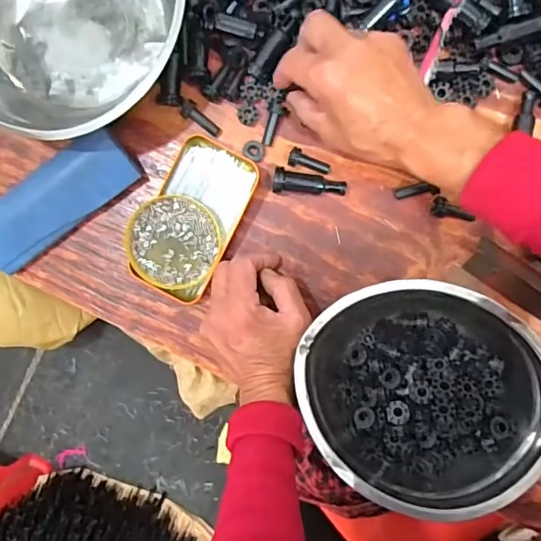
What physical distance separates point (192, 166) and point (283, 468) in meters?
0.269

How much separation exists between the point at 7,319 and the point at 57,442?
0.436 metres

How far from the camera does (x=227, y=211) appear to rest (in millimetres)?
457

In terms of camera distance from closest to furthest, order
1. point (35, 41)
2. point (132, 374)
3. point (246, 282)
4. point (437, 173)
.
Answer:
point (437, 173)
point (246, 282)
point (35, 41)
point (132, 374)

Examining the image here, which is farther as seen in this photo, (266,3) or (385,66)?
(266,3)

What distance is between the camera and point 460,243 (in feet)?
1.521

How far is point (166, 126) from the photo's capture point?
48.2 centimetres

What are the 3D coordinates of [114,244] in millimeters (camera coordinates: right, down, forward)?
(-149, -25, 481)

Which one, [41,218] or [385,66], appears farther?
[41,218]

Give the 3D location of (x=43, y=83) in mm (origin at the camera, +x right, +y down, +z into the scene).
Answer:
(-215, -177, 474)

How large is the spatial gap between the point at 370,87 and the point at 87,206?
10.79 inches

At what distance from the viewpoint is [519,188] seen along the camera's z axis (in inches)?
11.96

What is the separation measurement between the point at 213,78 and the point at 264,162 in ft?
0.298

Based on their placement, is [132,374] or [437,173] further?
[132,374]

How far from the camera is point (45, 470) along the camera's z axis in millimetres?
1305

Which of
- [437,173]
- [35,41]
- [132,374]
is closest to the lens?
[437,173]

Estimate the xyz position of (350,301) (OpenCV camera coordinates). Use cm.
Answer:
(6.7, 2.6, 42.4)

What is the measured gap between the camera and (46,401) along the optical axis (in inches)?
51.87

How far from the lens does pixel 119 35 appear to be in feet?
1.491

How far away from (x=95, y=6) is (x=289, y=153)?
0.225 metres

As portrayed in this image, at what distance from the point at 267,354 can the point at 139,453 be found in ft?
3.311

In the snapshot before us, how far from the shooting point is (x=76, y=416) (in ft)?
4.267

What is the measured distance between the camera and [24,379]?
1.320 meters
